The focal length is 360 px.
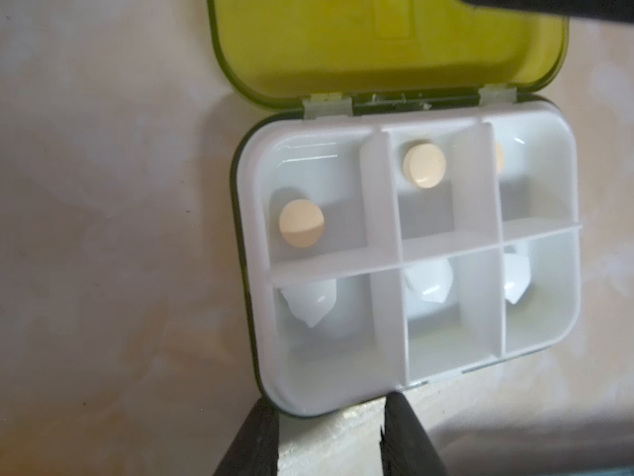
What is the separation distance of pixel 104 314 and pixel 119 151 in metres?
0.04

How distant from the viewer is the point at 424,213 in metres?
0.10

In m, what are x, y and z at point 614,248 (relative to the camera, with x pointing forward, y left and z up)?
(0.127, -0.107, -0.003)

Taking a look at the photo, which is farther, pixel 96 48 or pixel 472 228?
pixel 472 228

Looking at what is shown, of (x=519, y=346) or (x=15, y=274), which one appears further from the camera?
(x=519, y=346)

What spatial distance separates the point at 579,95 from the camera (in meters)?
0.12

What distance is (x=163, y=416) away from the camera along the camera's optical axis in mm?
94

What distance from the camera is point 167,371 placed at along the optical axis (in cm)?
9.2

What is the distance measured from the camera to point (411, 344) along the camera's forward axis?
0.10 m

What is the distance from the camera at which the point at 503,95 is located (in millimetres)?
105

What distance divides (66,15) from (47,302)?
6.0 cm

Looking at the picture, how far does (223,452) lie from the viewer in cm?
9.9

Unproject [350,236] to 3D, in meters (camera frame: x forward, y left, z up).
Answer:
(0.096, -0.009, 0.001)

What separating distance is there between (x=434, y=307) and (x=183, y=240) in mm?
72

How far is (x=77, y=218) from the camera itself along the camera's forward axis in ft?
0.27

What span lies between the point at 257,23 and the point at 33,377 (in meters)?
0.09

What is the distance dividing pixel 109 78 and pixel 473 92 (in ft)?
0.31

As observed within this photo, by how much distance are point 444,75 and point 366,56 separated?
0.02 metres

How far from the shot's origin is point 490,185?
94 millimetres

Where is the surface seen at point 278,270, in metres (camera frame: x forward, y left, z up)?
(0.088, 0.009, -0.007)
